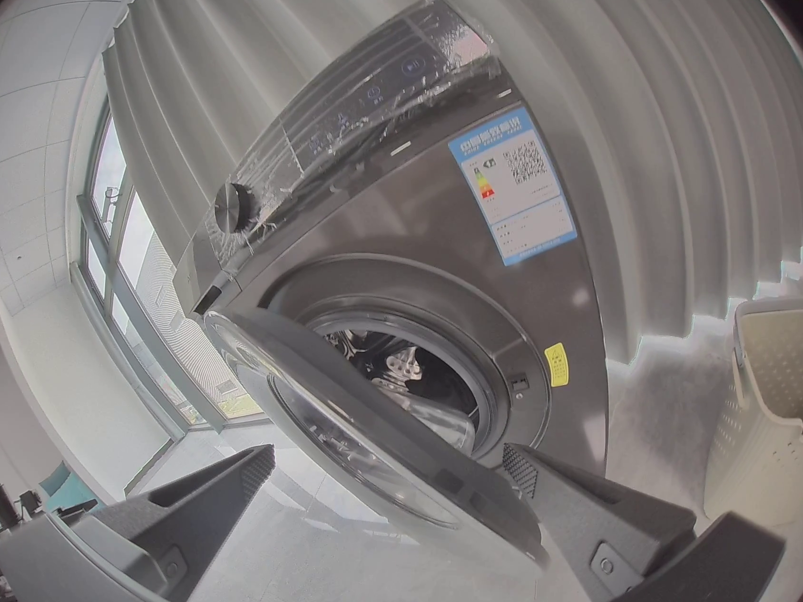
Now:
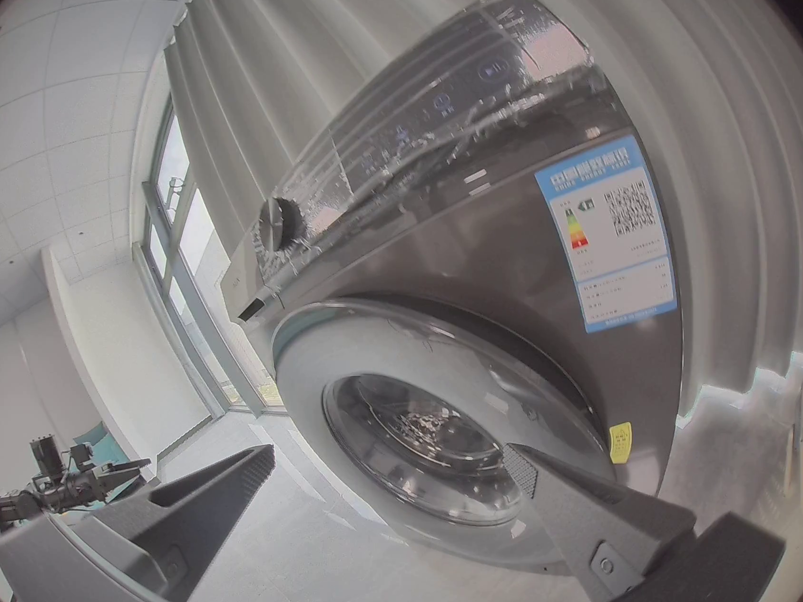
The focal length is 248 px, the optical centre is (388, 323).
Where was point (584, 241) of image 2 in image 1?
[491, 191]
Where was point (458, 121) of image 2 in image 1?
[387, 107]
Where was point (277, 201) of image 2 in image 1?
[233, 186]
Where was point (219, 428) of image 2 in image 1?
[181, 450]
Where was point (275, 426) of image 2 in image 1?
[239, 438]
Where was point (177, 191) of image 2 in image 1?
[113, 202]
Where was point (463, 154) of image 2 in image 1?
[392, 132]
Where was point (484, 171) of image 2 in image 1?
[409, 143]
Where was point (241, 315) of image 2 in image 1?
[197, 309]
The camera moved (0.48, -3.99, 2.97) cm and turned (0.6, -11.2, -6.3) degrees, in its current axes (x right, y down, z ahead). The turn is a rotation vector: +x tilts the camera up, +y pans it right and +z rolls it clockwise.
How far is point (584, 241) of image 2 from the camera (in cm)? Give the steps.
In image 1: (491, 191)
Lens distortion: too large to triangulate
Estimated depth ≈ 11.9 cm
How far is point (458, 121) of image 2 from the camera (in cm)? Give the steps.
In image 1: (387, 107)
Lens distortion: too large to triangulate
Estimated depth ≈ 11.8 cm
